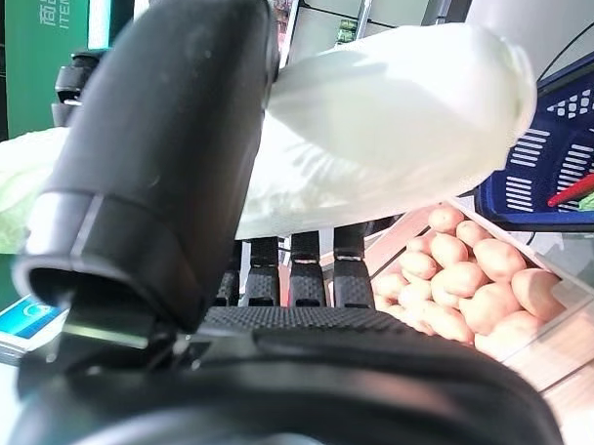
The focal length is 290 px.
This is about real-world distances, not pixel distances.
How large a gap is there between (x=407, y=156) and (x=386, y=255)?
674mm

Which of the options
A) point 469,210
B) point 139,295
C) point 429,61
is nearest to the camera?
point 139,295

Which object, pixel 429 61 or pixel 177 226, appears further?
pixel 429 61

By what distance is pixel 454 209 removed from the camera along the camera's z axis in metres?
0.632

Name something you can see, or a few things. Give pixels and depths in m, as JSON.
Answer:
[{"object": "stem", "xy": [382, 114], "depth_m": 0.101}]

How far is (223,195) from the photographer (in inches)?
2.47

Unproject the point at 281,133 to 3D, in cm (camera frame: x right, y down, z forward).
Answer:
(-0.6, -3.1, 10.3)

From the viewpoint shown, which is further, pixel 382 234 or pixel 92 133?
pixel 382 234

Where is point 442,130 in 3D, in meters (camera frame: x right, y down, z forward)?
(0.047, -0.030, 0.101)

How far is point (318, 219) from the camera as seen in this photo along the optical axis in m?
0.118

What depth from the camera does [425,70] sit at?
9.9 cm

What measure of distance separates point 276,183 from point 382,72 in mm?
51

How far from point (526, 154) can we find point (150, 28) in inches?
35.05

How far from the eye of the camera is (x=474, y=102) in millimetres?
98

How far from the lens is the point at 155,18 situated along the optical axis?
0.209 ft

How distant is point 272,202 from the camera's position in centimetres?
11.4

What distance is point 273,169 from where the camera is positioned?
10.9cm

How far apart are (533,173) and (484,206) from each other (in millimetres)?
148
